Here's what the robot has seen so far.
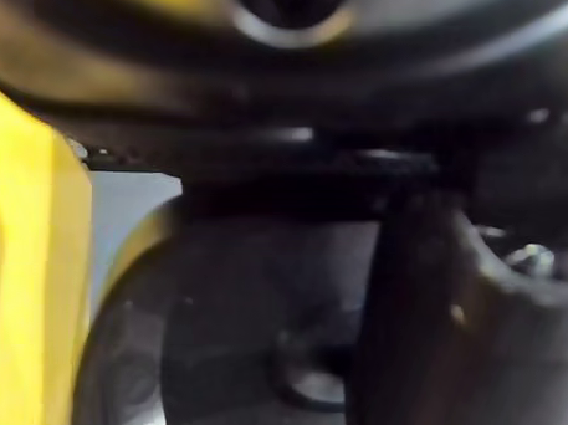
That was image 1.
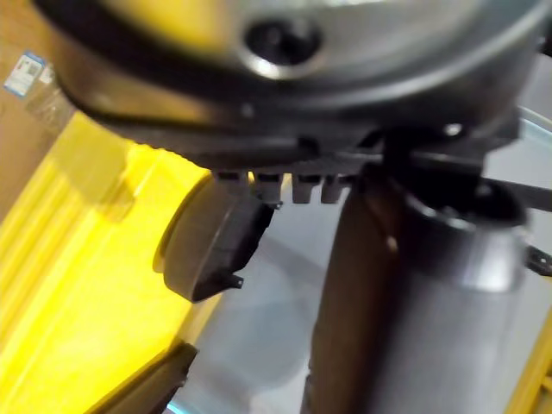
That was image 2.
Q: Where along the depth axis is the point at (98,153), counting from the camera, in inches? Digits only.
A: 5.4
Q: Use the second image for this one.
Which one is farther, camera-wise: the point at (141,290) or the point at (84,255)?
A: point at (141,290)
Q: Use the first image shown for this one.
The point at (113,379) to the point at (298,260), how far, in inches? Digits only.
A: 1.9
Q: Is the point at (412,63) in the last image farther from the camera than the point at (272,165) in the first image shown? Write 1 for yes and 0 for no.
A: 0
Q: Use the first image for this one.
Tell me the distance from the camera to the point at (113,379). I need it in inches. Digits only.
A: 3.0
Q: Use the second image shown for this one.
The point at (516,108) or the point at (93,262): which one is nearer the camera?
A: point at (516,108)
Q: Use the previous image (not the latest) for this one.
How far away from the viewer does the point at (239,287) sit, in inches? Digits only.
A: 3.0
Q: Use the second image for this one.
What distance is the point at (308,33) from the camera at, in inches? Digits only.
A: 1.6
